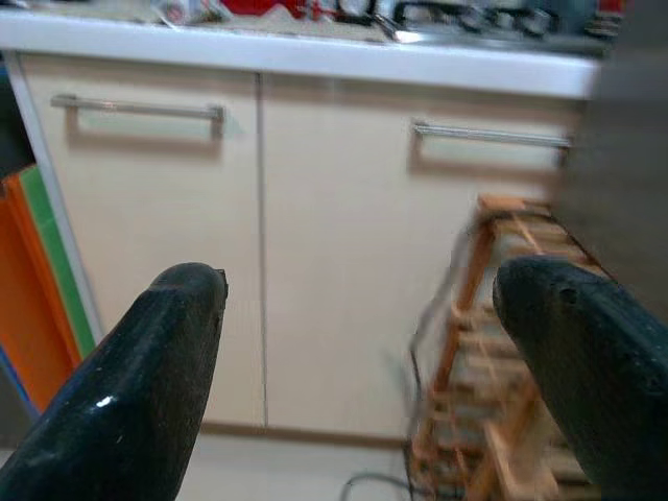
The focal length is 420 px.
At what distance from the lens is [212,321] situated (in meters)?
0.09

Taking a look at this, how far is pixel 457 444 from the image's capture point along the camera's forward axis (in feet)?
2.30

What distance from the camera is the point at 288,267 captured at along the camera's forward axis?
659mm

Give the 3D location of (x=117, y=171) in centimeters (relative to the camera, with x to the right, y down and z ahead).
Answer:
(-30.4, -10.4, 59.5)

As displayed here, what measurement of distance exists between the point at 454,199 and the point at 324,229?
18.9 centimetres

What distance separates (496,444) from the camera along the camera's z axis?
47.0cm

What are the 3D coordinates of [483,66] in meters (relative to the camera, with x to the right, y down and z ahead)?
(0.175, -0.206, 0.483)

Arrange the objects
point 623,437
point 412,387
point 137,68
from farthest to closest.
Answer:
point 412,387 → point 137,68 → point 623,437

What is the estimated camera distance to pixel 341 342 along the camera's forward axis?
738 mm

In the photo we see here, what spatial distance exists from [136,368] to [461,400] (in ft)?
2.50

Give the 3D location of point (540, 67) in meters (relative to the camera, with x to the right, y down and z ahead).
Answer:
(0.238, -0.204, 0.481)

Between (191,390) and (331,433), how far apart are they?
0.94m

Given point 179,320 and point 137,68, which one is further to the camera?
point 137,68

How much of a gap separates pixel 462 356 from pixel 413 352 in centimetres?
8.5

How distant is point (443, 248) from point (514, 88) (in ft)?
0.77

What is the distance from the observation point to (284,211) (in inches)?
23.97

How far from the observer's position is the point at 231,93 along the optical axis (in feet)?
1.73

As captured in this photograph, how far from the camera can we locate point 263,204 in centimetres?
60.5

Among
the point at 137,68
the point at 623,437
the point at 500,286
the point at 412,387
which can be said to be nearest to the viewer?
the point at 623,437

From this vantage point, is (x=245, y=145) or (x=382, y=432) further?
(x=382, y=432)

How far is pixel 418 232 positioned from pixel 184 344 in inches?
22.00

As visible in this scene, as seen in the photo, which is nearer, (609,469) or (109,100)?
(609,469)

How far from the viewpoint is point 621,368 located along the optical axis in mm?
64
